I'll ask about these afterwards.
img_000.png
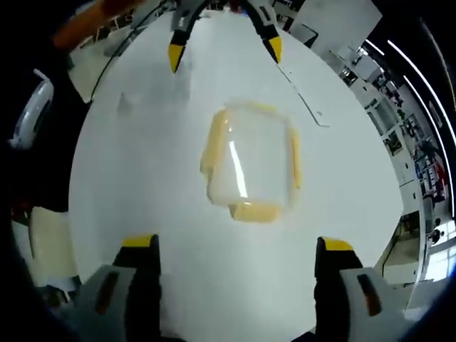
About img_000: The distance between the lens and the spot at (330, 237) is 22.4 centimetres.
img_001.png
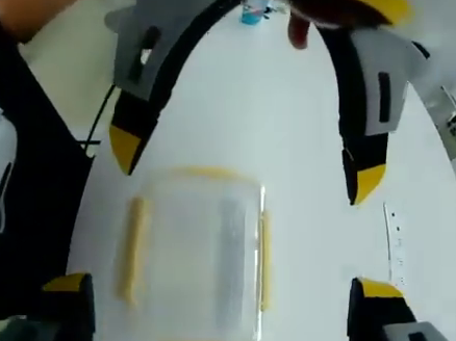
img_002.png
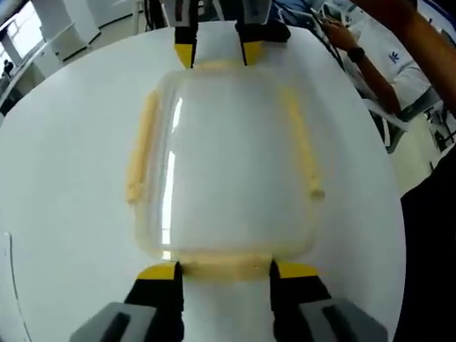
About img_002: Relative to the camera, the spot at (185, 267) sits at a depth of 11.5 centimetres.
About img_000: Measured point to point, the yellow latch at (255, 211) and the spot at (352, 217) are 24.6 centimetres apart.
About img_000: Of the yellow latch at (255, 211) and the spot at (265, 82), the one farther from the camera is the spot at (265, 82).
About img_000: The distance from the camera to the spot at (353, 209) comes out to 26.4 centimetres.
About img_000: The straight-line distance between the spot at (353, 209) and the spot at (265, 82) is 39.1 centimetres.
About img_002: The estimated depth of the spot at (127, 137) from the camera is 16.0 centimetres.
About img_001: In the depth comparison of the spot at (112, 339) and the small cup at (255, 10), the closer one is the spot at (112, 339).
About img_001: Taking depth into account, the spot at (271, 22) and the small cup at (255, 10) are 14.0 centimetres apart.
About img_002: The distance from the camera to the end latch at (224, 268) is 11.5 centimetres.
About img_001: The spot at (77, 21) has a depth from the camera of 179.1 centimetres.
